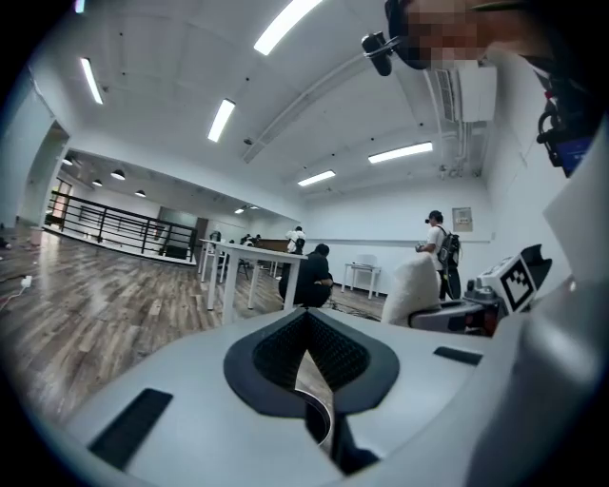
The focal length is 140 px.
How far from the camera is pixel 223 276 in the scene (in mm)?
2862

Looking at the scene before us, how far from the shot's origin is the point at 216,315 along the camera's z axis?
49.68 inches

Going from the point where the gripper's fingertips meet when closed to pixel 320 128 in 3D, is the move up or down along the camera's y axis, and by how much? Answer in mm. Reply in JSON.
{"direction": "up", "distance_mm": 2490}

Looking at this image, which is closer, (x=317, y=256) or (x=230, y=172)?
(x=317, y=256)

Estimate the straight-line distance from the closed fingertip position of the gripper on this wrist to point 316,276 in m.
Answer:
1.612

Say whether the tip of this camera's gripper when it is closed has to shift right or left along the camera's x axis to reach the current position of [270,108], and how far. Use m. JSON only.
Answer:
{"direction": "left", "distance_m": 0.707}

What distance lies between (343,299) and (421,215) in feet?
8.974

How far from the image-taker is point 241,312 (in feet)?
4.876

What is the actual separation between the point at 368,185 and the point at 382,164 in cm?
87.7

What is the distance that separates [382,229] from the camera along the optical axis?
3585 mm

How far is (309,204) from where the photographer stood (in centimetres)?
567.1

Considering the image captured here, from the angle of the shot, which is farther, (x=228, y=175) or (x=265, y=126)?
(x=228, y=175)

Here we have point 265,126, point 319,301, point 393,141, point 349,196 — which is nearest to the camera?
point 319,301

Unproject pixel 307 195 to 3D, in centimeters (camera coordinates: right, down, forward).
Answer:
(12.8, -179.1, 545.9)

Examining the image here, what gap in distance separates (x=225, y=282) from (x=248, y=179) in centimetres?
319.1

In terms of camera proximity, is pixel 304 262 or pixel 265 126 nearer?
pixel 304 262

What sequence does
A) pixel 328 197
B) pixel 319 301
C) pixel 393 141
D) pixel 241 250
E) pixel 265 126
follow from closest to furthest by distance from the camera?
pixel 241 250, pixel 319 301, pixel 393 141, pixel 265 126, pixel 328 197

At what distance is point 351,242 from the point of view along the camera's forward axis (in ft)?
14.029

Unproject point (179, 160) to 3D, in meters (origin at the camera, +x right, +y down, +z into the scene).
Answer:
(-3.273, -2.125, 2.756)

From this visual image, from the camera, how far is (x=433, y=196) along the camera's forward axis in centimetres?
271.4

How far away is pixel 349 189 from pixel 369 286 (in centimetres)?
304.4

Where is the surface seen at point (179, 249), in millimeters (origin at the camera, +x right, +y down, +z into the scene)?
(-3930, 266, 3684)

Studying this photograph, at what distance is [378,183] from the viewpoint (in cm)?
371.8

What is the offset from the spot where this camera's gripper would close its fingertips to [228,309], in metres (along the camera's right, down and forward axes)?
(-0.492, 0.385, 0.699)

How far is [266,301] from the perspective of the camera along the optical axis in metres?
2.029

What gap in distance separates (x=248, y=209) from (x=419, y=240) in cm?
577.0

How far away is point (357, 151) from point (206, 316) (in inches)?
162.38
